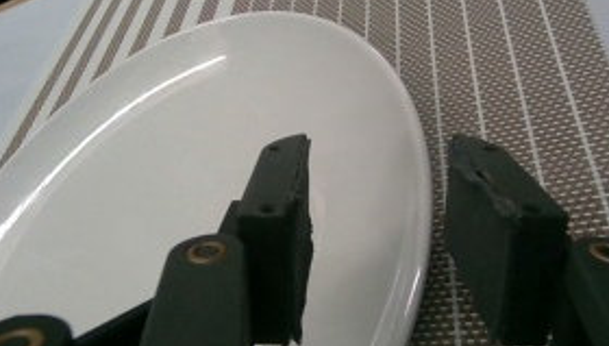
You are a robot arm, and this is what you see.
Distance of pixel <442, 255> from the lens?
10.6 cm
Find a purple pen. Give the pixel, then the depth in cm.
not in frame
